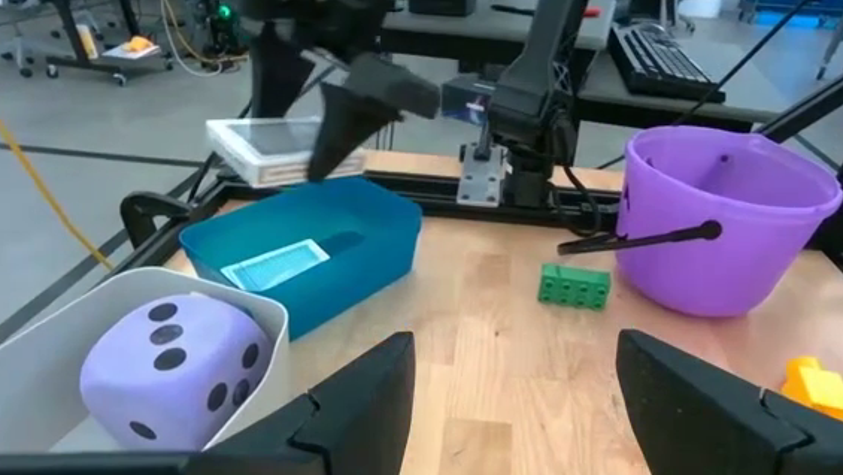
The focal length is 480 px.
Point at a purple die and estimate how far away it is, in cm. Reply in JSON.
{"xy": [172, 371], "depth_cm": 27.0}
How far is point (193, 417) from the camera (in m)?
0.274
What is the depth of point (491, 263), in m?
0.512
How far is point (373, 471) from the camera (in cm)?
7.6
